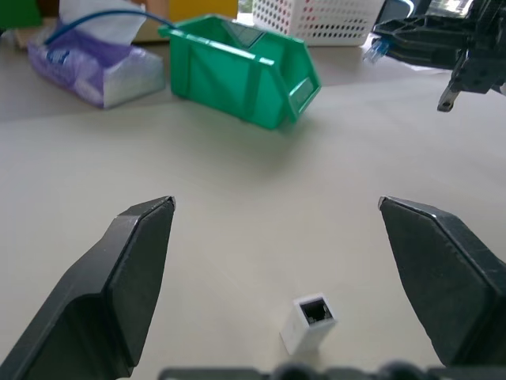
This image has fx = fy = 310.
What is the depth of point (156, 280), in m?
0.086
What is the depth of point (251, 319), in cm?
18.7
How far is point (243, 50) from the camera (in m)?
0.415
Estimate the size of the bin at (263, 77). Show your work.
True size ≈ 18.0 cm
Endpoints: (171, 51), (316, 93)
Size in the image = sqrt((316 - 171)^2 + (93 - 51)^2) = 151 px
